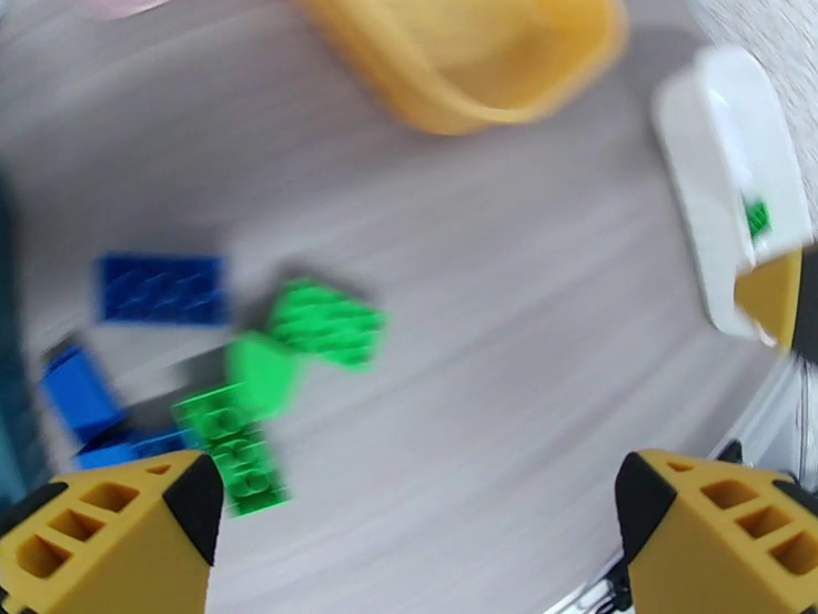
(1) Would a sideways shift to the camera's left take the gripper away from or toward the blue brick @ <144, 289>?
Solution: toward
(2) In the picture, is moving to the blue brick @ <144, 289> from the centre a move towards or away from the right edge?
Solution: away from
